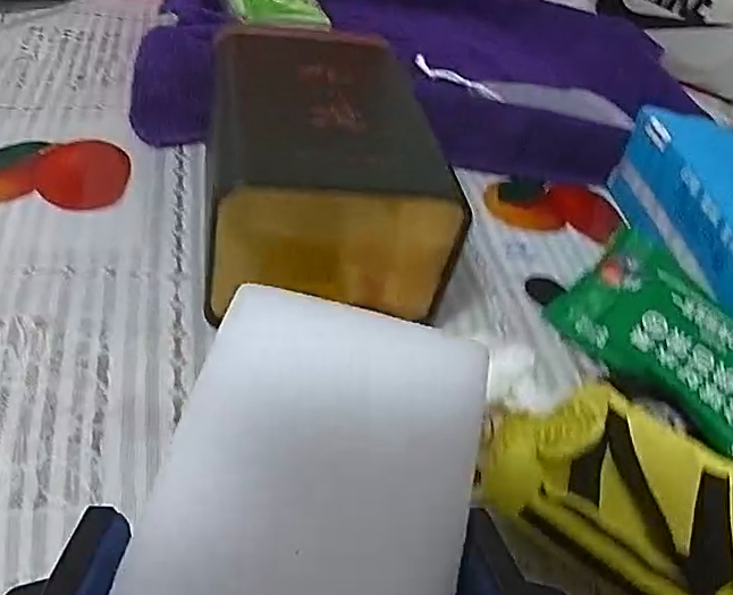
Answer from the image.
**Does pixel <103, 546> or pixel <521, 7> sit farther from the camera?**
Pixel <521, 7>.

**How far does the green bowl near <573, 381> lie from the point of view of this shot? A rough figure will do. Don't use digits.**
Green bowl not found.

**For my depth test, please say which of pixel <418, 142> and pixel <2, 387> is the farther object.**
Pixel <418, 142>.

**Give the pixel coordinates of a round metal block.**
Round metal block not visible.

